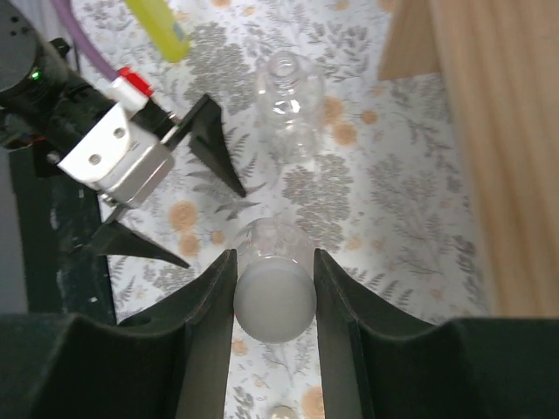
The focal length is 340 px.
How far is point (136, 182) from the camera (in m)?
0.193
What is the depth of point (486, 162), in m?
0.213
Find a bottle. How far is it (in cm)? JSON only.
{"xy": [154, 13], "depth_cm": 40.8}
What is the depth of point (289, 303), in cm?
13.3
